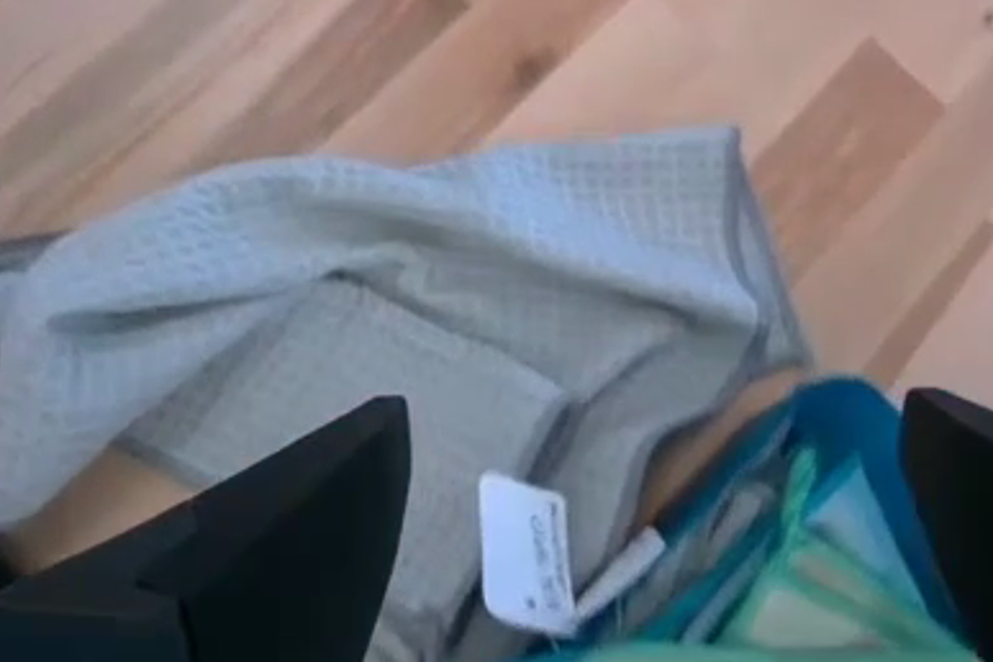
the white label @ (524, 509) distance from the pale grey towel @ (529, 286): 0.084m
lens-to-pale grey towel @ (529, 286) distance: 0.313m
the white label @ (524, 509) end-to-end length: 0.048m
